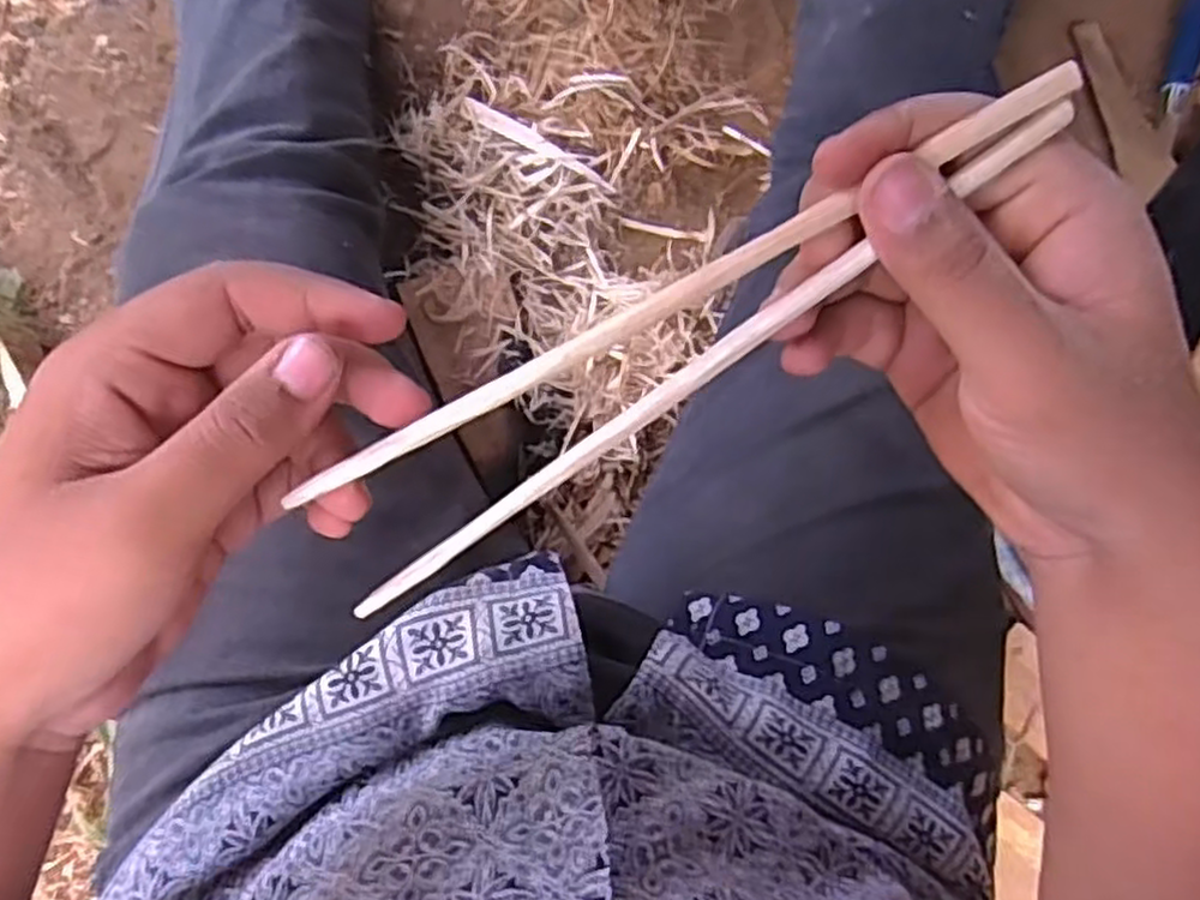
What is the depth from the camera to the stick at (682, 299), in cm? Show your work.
Opposite edges: (289, 508), (1080, 70)
Actual span across the line of sight ≈ 23.7 cm
Span in the image = sqrt((1080 - 289)^2 + (508 - 70)^2) = 904 px
Focal length ≈ 860 px
Depth = focal length * actual span / span in the image = 860 * 23.7 / 904 = 22.5 cm
